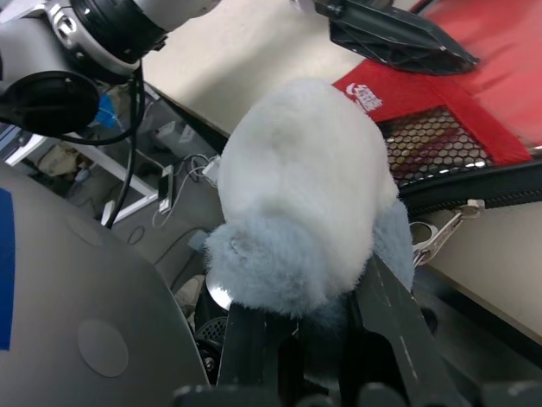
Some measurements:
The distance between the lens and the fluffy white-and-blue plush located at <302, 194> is 6.6 centimetres.
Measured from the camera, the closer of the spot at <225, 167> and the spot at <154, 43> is the spot at <225, 167>.
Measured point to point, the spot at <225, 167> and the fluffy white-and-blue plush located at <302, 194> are 2.1 centimetres apart.
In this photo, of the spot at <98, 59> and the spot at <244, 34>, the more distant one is the spot at <244, 34>.
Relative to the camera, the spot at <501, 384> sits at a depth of 4.9 centimetres.
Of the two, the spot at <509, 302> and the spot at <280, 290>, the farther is the spot at <509, 302>.
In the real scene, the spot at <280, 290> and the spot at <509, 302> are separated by 14.4 centimetres, point to point.
